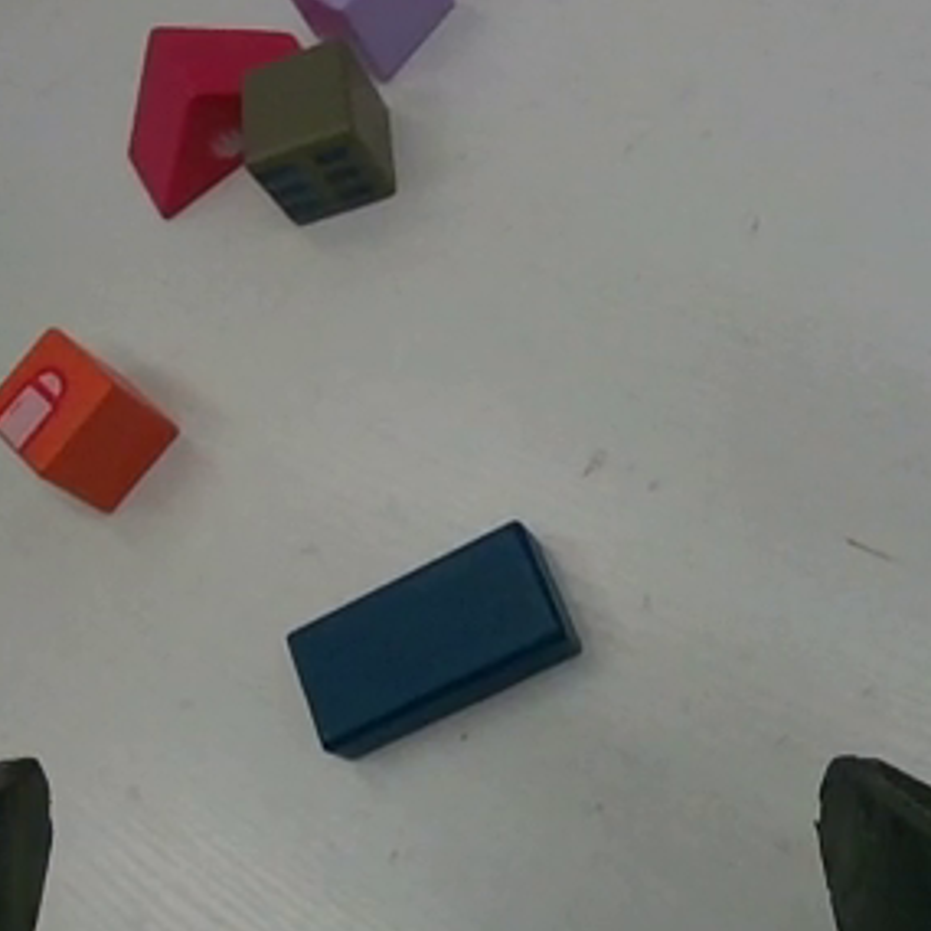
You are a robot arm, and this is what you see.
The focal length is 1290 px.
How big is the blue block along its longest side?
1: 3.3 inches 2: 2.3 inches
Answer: 2
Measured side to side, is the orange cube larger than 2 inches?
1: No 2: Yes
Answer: 1
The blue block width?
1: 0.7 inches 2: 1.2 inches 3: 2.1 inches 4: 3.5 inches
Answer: 2
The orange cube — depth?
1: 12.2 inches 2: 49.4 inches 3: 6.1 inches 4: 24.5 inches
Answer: 1
